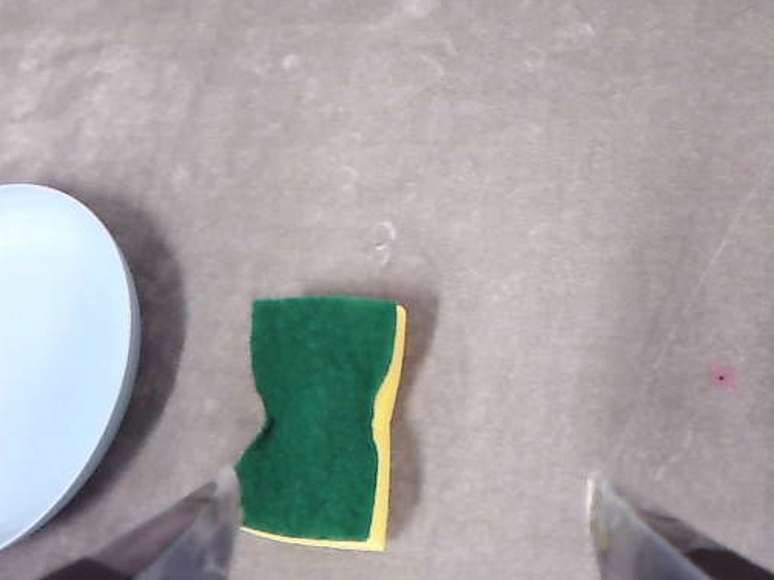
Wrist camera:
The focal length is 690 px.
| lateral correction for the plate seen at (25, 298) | left |
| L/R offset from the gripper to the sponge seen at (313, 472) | 40 millimetres left |
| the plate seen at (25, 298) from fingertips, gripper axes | 210 millimetres left, 34 millimetres down, 249 millimetres forward |
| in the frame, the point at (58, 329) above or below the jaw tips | above |
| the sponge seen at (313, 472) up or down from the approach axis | down |
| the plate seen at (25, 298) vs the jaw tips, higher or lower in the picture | higher |
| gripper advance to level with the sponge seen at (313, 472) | 123 millimetres |
